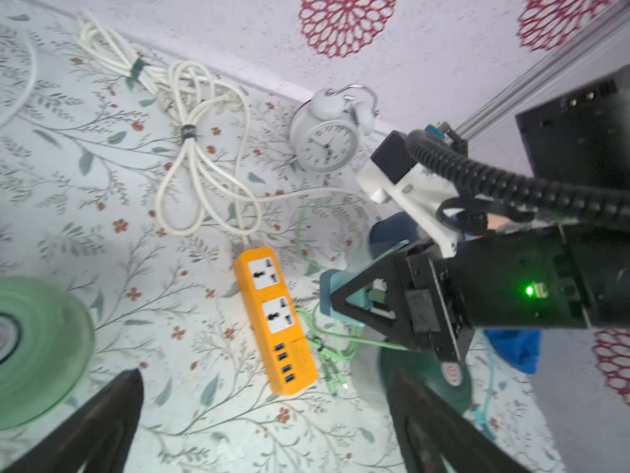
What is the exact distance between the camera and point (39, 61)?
0.962 ft

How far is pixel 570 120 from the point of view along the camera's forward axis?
0.144 metres

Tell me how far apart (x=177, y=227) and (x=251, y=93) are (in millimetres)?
301

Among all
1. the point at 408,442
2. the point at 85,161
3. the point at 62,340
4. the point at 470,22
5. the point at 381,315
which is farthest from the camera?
the point at 470,22

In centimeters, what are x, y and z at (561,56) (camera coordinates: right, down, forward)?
(48.5, -33.8, 61.9)

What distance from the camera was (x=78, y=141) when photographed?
28.2 centimetres

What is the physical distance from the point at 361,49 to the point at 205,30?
0.294 metres

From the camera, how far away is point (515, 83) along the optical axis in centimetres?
66.9

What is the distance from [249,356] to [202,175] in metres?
0.233

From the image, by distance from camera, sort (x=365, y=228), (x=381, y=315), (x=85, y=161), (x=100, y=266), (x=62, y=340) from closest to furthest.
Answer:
(x=62, y=340) < (x=381, y=315) < (x=100, y=266) < (x=85, y=161) < (x=365, y=228)

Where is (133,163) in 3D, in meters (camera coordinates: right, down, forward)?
(-0.236, -0.089, 0.310)

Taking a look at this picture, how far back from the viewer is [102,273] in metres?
0.246

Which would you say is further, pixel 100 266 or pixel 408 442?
pixel 100 266

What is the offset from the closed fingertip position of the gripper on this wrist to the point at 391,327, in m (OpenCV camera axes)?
(0.070, 0.013, 0.113)

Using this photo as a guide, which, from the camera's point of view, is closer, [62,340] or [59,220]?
[62,340]

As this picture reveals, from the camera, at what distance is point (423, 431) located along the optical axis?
0.283 feet

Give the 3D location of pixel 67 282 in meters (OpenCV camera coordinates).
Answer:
(-0.246, 0.044, 0.227)

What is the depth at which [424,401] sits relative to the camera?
85 millimetres

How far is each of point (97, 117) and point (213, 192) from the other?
0.176 meters

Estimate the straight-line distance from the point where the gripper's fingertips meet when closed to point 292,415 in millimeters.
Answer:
248

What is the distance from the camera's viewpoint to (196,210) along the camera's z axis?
1.090 ft

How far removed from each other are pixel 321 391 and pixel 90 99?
1.532ft

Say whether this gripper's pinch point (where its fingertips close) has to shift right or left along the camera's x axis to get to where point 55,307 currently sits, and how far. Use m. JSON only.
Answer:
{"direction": "left", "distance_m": 0.148}

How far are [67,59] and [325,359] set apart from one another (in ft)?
1.718

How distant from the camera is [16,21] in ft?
0.973

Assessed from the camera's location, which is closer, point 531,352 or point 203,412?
point 203,412

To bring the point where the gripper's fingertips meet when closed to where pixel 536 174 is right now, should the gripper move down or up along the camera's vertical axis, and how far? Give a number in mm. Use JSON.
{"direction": "up", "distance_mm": 81}
